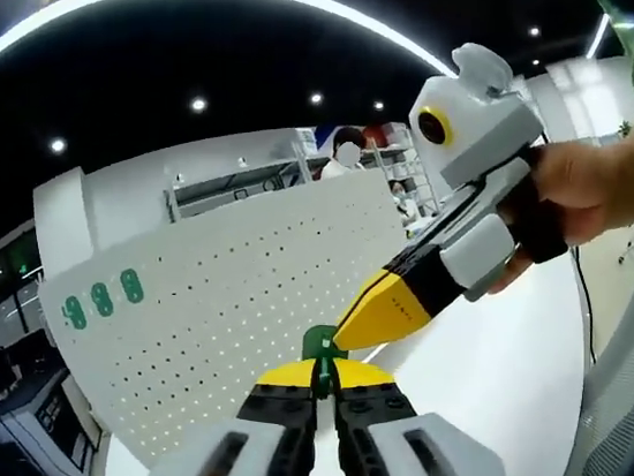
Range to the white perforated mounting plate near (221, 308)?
315 mm
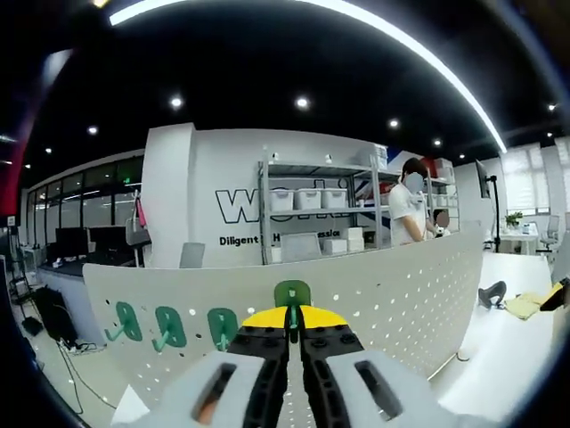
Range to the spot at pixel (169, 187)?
2001 mm
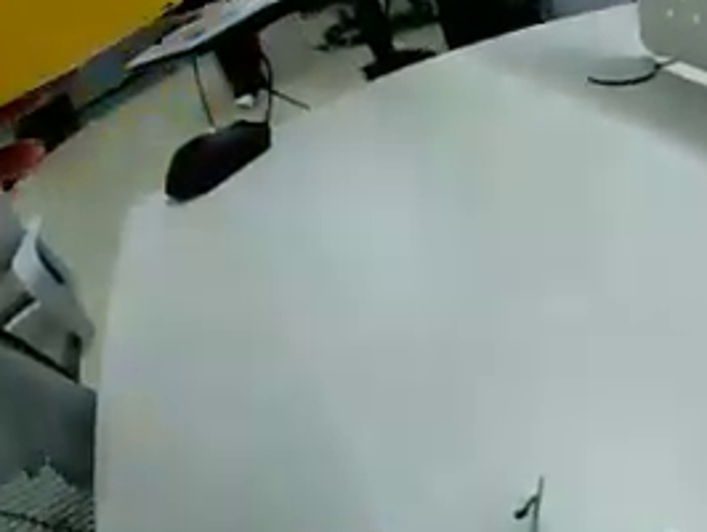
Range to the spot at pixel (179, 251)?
378 mm
